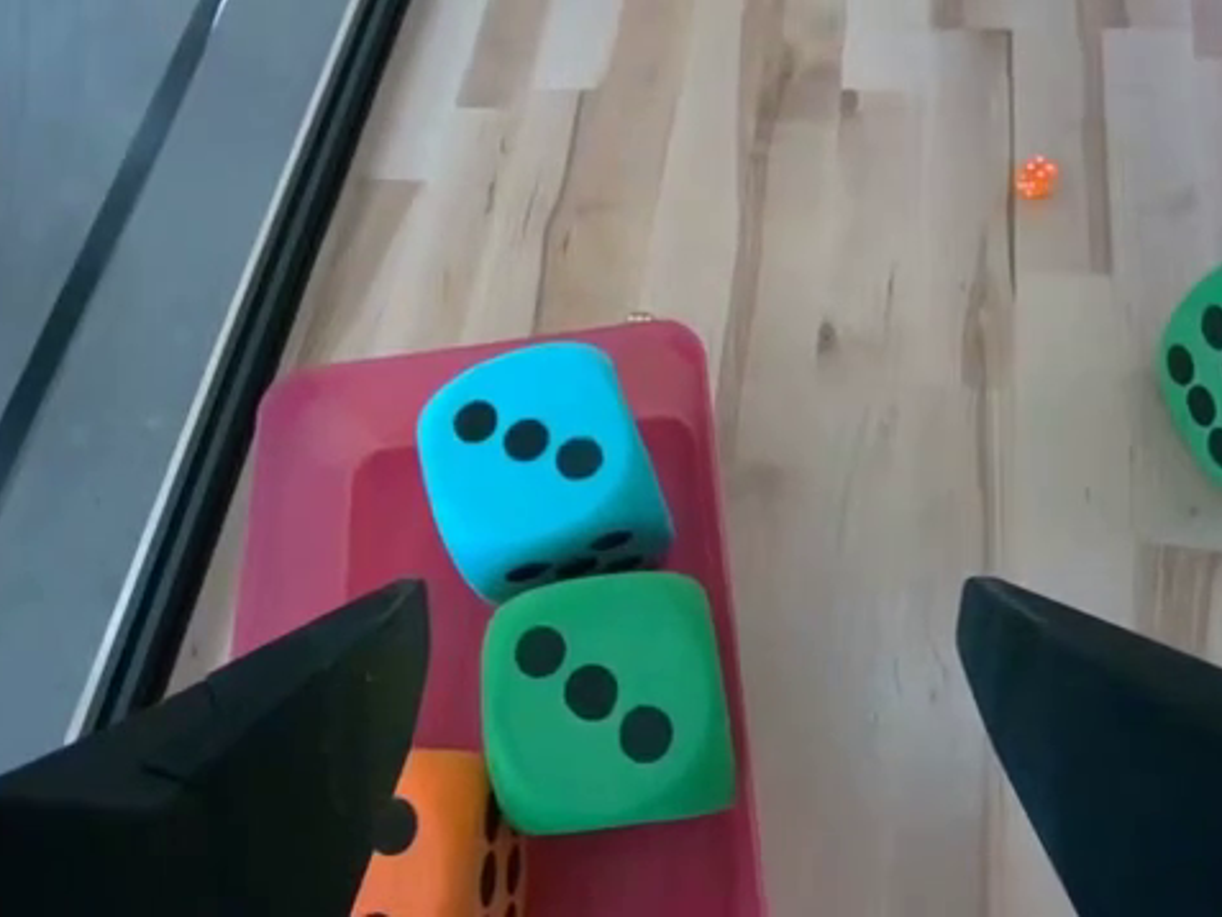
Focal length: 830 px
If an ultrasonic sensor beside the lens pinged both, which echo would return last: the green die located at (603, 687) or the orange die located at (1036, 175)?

The orange die.

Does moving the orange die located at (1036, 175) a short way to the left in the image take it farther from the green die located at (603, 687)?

No.

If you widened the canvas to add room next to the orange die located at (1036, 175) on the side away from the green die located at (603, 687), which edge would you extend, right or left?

Right.

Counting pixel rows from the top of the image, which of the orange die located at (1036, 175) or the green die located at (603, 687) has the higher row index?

The green die.

